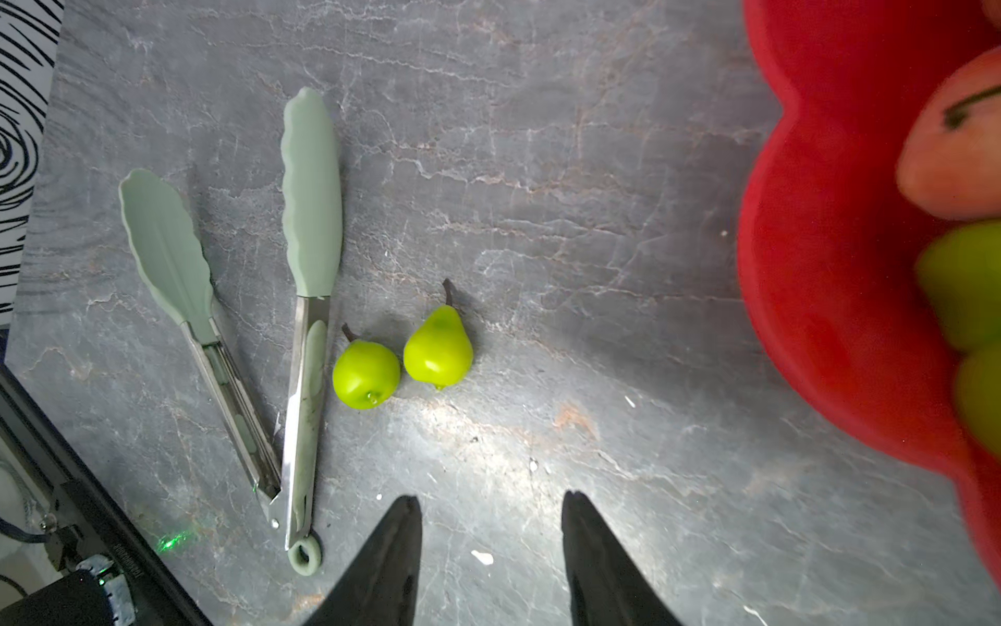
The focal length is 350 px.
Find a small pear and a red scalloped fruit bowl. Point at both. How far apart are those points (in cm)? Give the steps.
Small pear: pixel (439, 348), depth: about 15.1 cm
Red scalloped fruit bowl: pixel (853, 59), depth: about 9.8 cm
Difference across the image: about 14.7 cm
Depth difference = 15.1 - 9.8 = 5.3 cm
Total distance = sqrt(difference across the image^2 + depth difference^2) = sqrt(14.7^2 + 5.3^2) = 15.6 cm
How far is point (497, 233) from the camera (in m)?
0.165
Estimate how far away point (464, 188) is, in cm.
17.0
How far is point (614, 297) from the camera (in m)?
0.149
